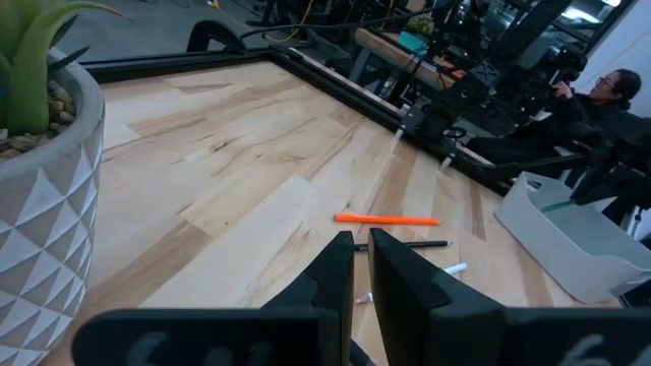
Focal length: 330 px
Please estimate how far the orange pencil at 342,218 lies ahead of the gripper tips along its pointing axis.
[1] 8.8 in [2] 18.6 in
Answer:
1
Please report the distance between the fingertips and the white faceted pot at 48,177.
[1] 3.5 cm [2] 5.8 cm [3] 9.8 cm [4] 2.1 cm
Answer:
3
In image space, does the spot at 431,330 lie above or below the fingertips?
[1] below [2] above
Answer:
1
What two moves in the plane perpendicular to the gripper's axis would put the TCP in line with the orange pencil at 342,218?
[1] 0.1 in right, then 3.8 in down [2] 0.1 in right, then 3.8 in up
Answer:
1
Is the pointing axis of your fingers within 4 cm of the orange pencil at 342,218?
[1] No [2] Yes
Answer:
1
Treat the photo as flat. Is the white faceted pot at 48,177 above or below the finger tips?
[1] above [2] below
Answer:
1
